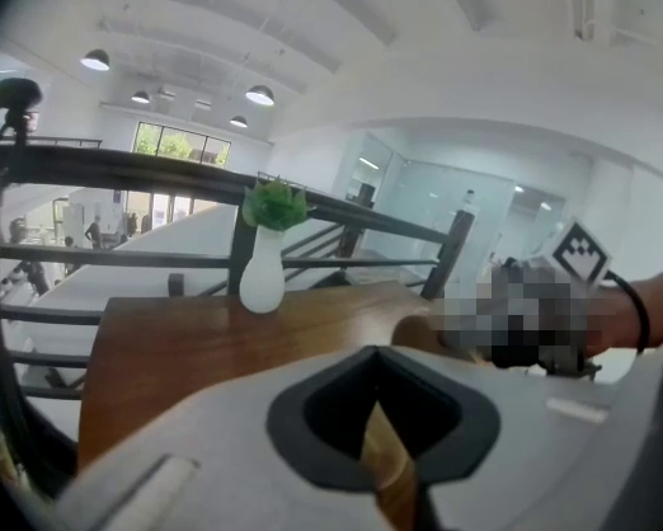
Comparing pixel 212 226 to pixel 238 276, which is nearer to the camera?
pixel 238 276

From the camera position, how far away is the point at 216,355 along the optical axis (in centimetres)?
32.7

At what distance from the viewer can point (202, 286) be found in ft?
6.465

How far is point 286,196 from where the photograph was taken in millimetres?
373

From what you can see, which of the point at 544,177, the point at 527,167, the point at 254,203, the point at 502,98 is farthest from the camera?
the point at 527,167

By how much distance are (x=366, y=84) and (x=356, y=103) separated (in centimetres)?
37.2

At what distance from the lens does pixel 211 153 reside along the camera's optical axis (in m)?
5.375

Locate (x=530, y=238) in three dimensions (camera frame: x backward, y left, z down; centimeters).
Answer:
(-238.8, -366.4, -46.2)

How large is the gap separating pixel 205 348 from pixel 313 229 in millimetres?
2165

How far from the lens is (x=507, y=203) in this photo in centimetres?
233.0

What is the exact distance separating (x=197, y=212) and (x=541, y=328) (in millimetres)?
2238

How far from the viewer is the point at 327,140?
3534 mm

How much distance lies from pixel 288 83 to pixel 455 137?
4229 mm

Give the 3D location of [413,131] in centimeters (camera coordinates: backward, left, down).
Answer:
(-352.3, -176.7, -309.7)

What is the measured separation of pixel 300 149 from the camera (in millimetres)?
4388

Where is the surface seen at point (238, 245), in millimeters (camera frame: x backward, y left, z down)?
(-527, 262, -52)

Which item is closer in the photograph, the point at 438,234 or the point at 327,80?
the point at 438,234

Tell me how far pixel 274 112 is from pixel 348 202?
685.7 centimetres

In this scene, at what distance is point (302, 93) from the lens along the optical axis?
3987 millimetres

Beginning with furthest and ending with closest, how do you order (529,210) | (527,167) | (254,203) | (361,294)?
(529,210) → (527,167) → (361,294) → (254,203)

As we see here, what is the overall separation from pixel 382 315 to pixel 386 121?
2613 mm

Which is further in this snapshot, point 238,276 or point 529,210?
point 529,210

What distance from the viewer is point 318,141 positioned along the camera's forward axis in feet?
12.397
